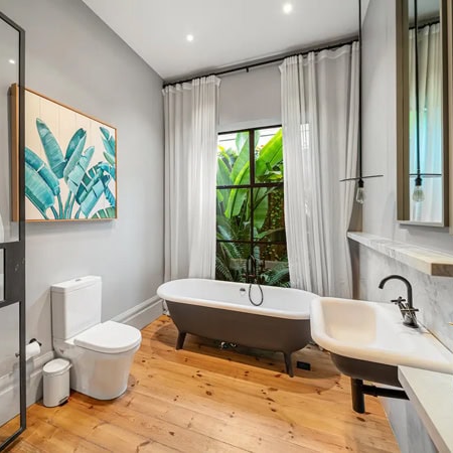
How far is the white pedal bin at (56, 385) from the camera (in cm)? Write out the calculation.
Edge pixels: (57, 357), (54, 406)
True span ≈ 35.1 cm
Apparent span = √((57 − 54)² + (406 − 357)²) = 49 px
Focal length ≈ 250 px
Distance = focal length × true span ÷ apparent span = 250 × 35.1 ÷ 49 = 179.1 cm
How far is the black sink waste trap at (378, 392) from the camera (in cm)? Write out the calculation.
Edge pixels: (351, 398), (407, 396)
True span ≈ 25.8 cm
Apparent span = √((407 − 351)² + (398 − 396)²) = 56 px
Distance = focal length × true span ÷ apparent span = 250 × 25.8 ÷ 56 = 115.2 cm
